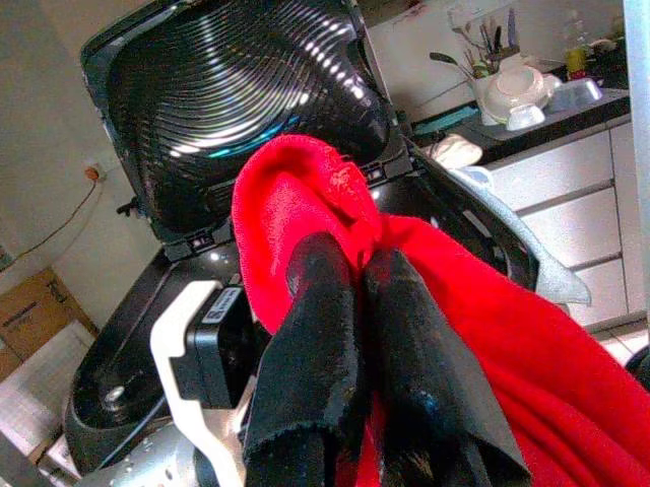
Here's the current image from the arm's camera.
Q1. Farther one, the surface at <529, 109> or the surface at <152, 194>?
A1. surface at <529, 109>

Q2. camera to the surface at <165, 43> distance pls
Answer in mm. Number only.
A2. 692

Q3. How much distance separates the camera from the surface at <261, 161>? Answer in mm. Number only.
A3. 111

